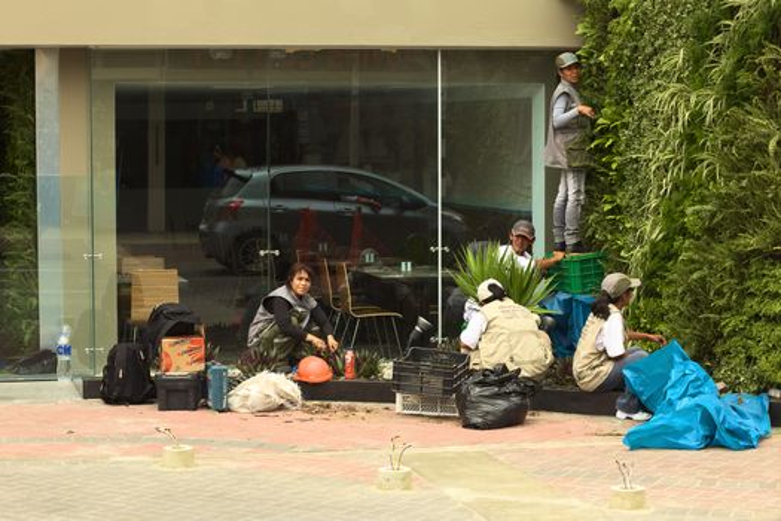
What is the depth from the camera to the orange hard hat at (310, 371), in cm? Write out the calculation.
Opposite edges: (293, 374), (333, 374)
Physical size parallel to the image plane: about 34.4 cm
Apparent size = 333 - 293 = 40 px
Focal length: about 1700 px
Depth = focal length * physical size / apparent size = 1700 * 34.4 / 40 = 1462.0 cm
